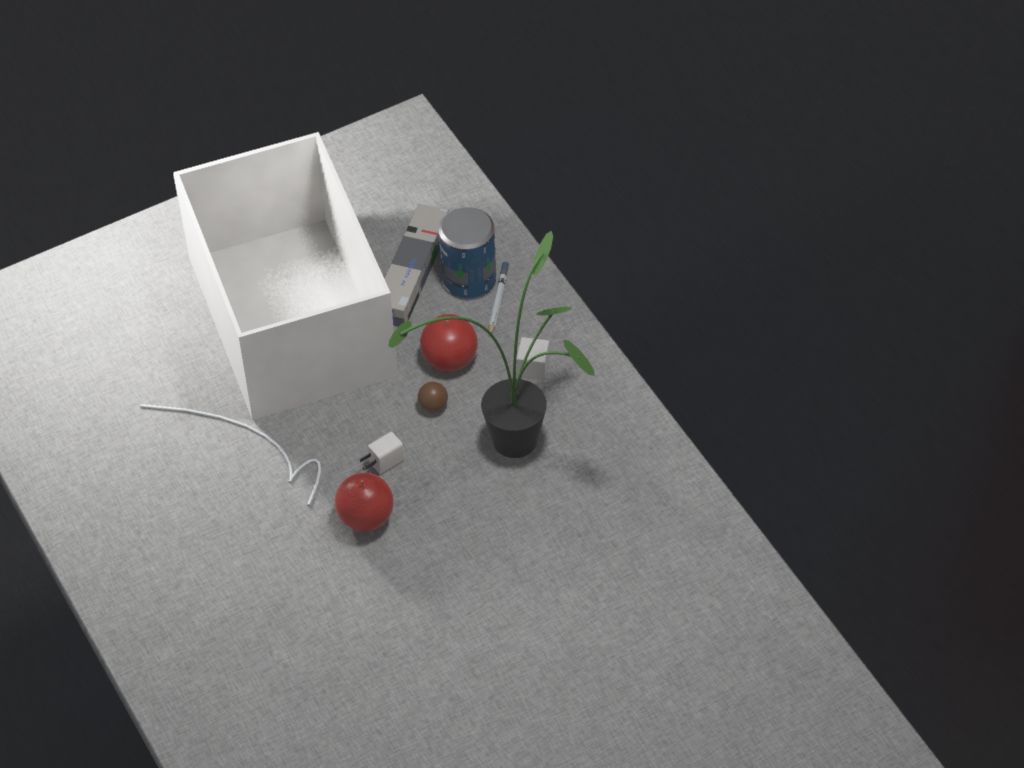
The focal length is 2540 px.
Looking through the camera, point (510, 100) is about 4.66 m away.
Looking through the camera, the plug at (384, 453) is about 3.23 m away.
Looking through the camera, the pencil at (498, 296) is about 3.42 m away.
Looking through the camera, the ball at (432, 396) is about 3.28 m away.
Looking through the camera, point (253, 161) is about 3.38 m away.
Looking through the camera, point (15, 141) is about 4.62 m away.
